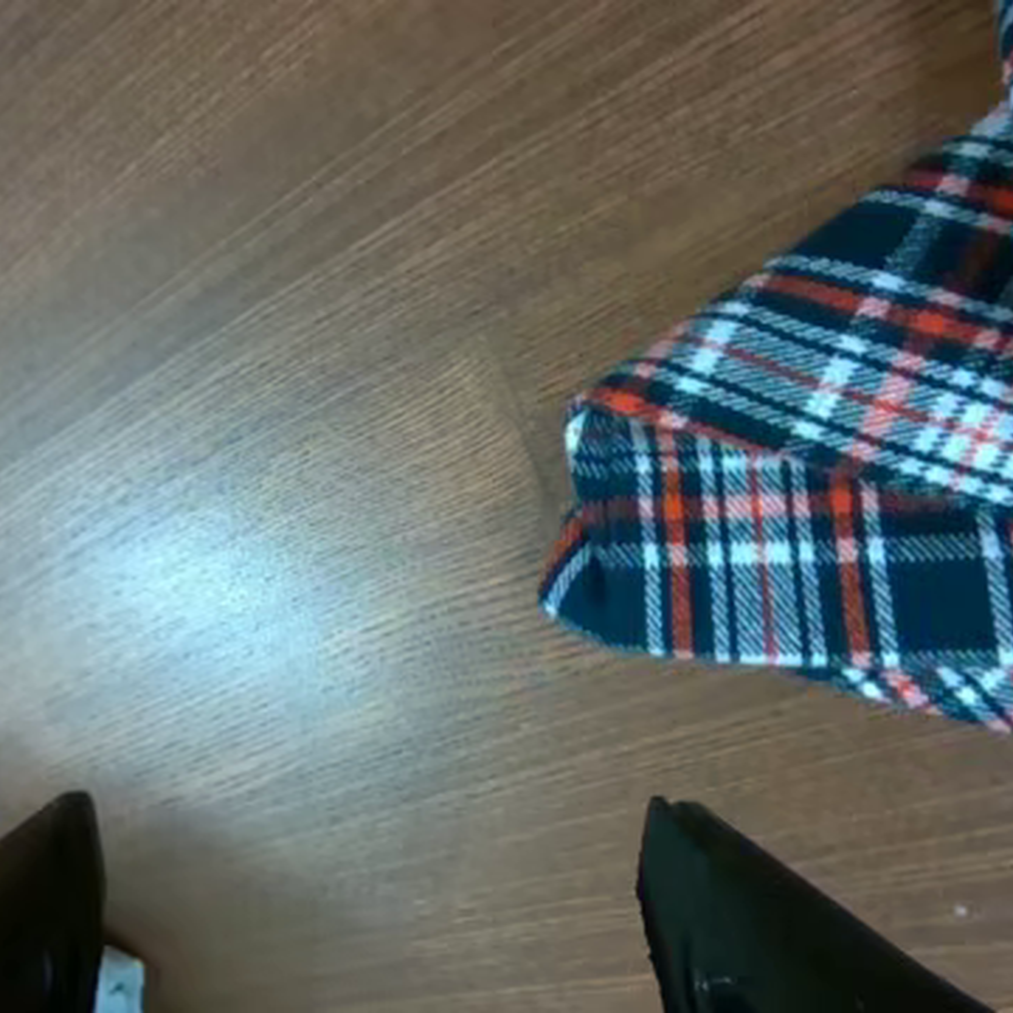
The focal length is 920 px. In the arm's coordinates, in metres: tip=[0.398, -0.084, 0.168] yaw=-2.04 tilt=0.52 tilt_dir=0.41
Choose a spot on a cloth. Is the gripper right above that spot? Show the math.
Cloth: at (938, 465)
Where the gripper would land: (633, 591)
Offset right in the image ≈ 0.064 m
Offset up in the image ≈ 0.033 m
Image right, in the arm's axes = (cos(yaw), sin(yaw)) = (cos(-2.04), sin(-2.04)) = (-0.452, -0.892)
Image up, in the arm's axes = (-sin(yaw), cos(yaw)) = (0.892, -0.452)
Move = offset right * image right + offset up * image up = 0.064 * (-0.452, -0.892) + 0.033 * (0.892, -0.452) = (0.001, -0.072) m
New position = tip + move = (0.398, -0.084) + (0.001, -0.072) = (0.399, -0.156) m
Distance to move = sqrt(0.001^2 + (-0.072)^2) = 0.072 m
Lined up (within 0.02 m)? 0.072 >= 0.02, so no
